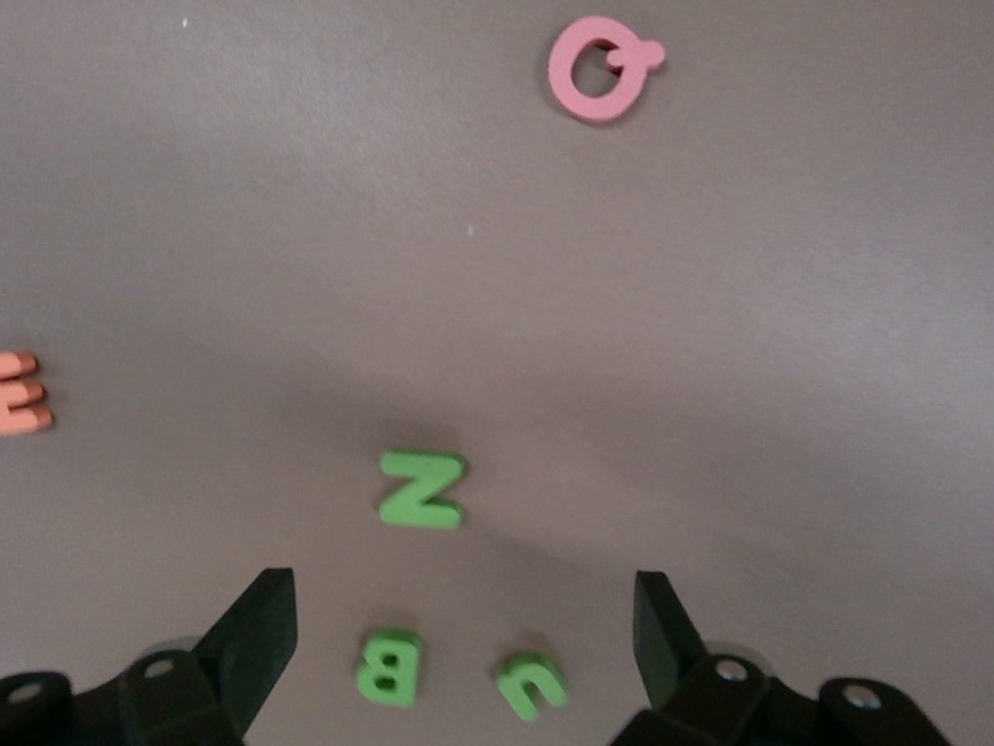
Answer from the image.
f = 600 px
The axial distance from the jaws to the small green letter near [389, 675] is 0.09 metres.
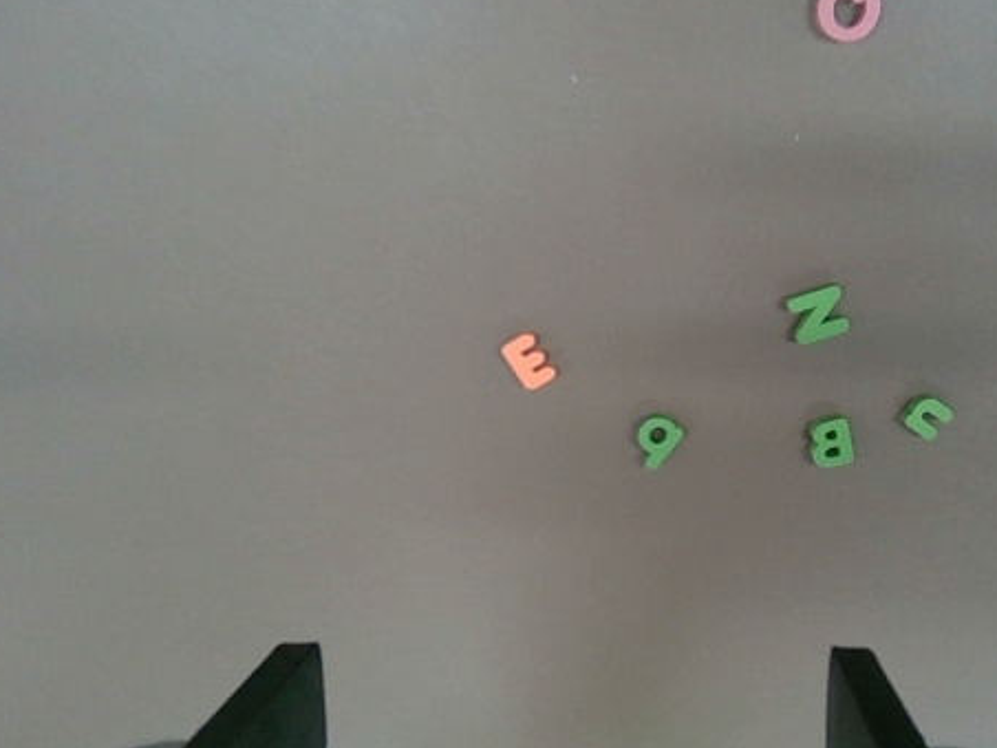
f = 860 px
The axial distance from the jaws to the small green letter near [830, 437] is 0.37 metres.
